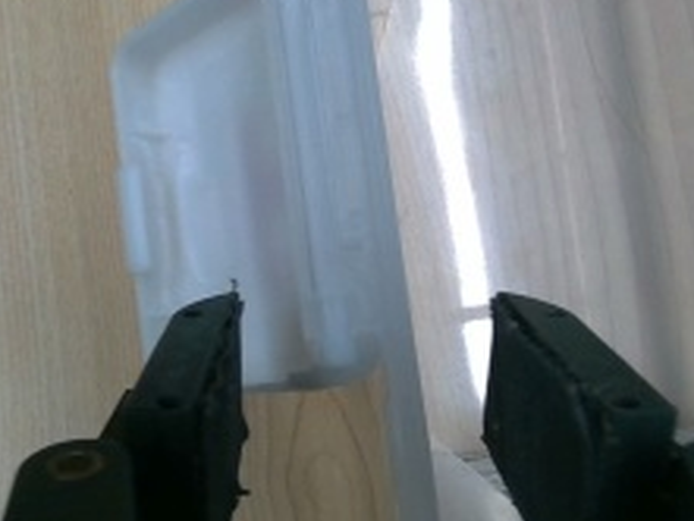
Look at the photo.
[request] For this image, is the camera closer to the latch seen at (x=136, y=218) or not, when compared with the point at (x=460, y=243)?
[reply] yes
